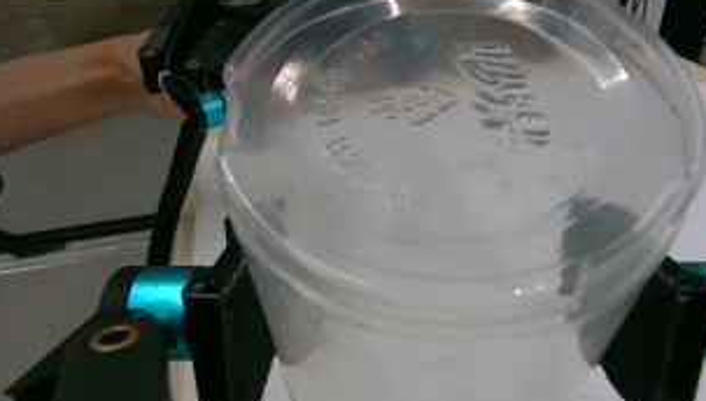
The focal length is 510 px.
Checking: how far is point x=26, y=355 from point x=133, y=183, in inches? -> 26.3 inches
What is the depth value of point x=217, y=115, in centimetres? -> 22.0 centimetres from the camera.
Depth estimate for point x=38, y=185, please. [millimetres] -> Roughly 1713 millimetres.
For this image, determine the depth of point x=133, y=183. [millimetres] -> Approximately 1661 millimetres.
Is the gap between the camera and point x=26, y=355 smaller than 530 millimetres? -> No.
